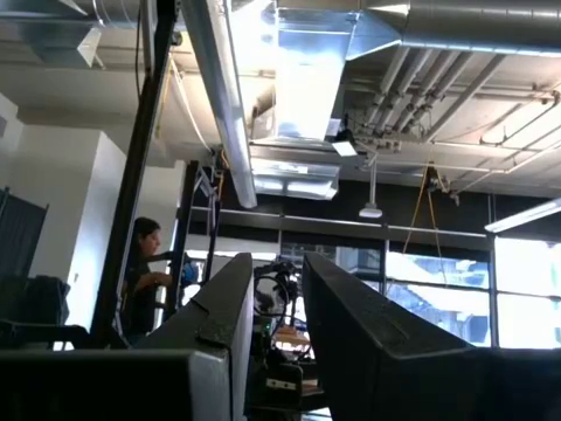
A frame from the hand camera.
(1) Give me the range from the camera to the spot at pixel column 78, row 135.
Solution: Roughly 275cm
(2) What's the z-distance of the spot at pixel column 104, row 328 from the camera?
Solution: Roughly 70cm
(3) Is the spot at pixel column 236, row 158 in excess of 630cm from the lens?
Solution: No
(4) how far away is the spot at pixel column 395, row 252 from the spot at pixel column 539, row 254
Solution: Roughly 148cm
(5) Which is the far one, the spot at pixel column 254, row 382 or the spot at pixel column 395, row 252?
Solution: The spot at pixel column 395, row 252
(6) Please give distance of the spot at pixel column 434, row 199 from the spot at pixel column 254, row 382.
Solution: Roughly 443cm
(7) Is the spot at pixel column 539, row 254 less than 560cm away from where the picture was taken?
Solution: Yes
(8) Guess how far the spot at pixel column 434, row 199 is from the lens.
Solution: Roughly 460cm
